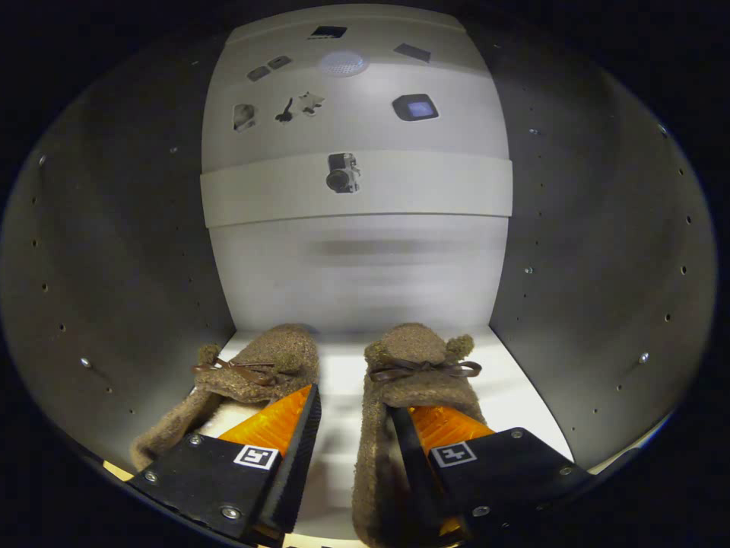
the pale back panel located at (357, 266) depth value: 255 millimeters
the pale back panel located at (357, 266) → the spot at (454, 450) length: 214 millimeters
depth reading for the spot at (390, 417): 107 millimeters
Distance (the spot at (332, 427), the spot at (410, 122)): 325 millimeters
